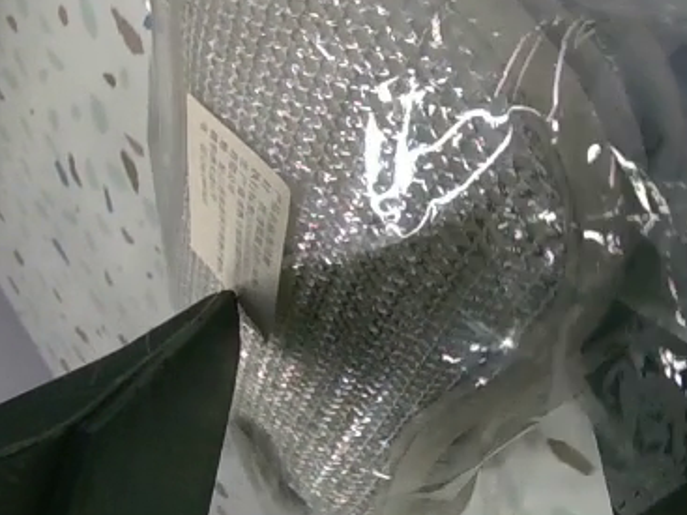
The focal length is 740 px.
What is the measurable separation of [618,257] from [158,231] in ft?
0.866

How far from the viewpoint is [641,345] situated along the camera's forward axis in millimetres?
113

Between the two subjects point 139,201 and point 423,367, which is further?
point 139,201

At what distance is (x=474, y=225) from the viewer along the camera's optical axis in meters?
0.106

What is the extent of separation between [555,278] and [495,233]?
1.1cm

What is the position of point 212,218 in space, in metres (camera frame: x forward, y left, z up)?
(0.148, 0.025, 0.008)

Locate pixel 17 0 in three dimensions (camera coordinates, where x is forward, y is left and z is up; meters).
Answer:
(0.339, 0.146, 0.115)

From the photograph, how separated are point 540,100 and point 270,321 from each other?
0.077 metres

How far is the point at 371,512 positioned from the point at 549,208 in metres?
0.088

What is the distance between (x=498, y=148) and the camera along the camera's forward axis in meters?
0.098

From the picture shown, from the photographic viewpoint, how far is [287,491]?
17.6 cm

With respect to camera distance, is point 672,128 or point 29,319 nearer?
point 672,128

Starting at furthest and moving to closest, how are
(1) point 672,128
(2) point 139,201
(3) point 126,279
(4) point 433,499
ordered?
(3) point 126,279 → (2) point 139,201 → (4) point 433,499 → (1) point 672,128

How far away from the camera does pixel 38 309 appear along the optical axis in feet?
2.029

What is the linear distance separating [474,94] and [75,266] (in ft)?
1.349

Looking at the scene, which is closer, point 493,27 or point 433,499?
point 493,27

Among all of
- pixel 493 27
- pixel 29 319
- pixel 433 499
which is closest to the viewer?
pixel 493 27

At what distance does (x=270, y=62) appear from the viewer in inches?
4.58

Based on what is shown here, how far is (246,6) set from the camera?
0.375 feet

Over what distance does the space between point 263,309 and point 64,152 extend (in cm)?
27.5

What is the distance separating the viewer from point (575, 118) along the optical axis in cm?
9.2

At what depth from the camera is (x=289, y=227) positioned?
0.133 m

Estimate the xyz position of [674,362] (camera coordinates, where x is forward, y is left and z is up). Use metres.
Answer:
(0.101, -0.047, -0.015)
